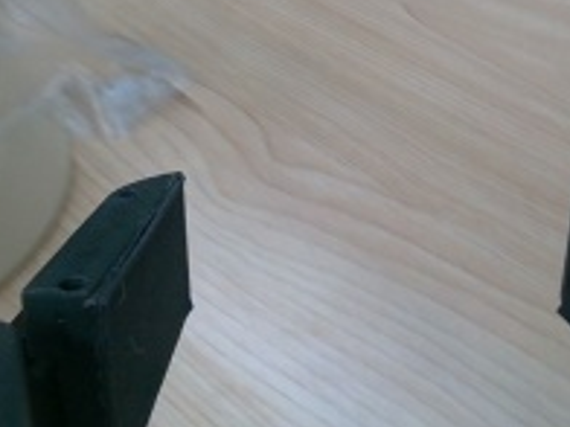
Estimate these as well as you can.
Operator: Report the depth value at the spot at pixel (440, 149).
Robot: The depth is 23.7 cm.
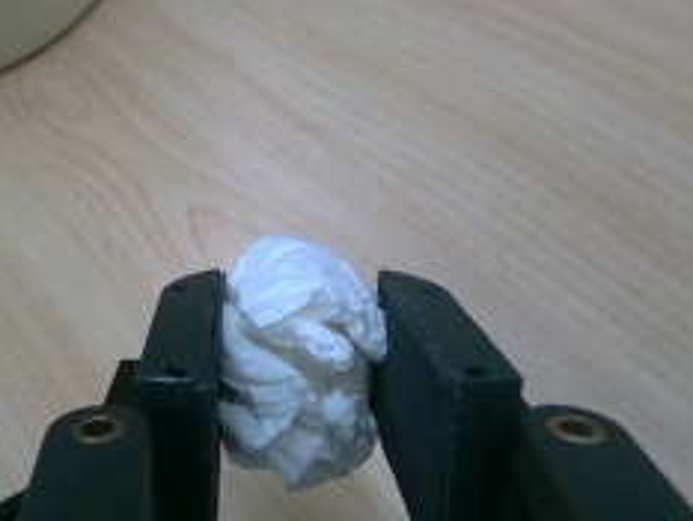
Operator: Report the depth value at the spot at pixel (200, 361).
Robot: The depth is 7.4 cm.
